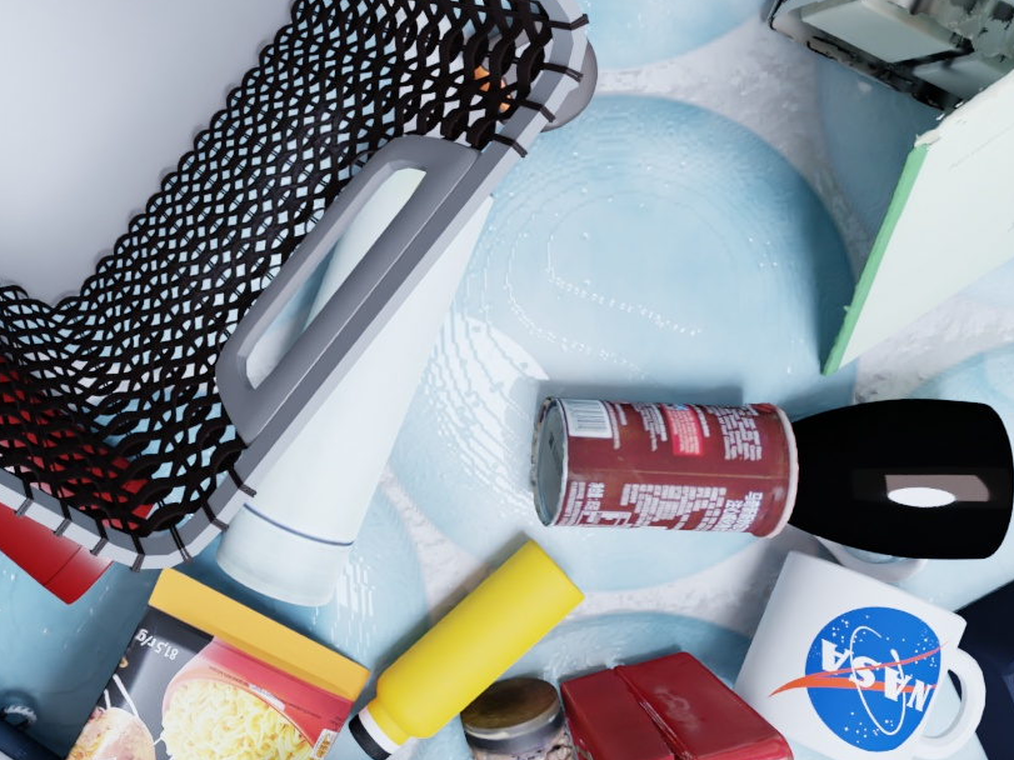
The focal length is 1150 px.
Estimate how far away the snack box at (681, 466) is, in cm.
60.4
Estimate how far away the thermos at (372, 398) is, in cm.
58.6
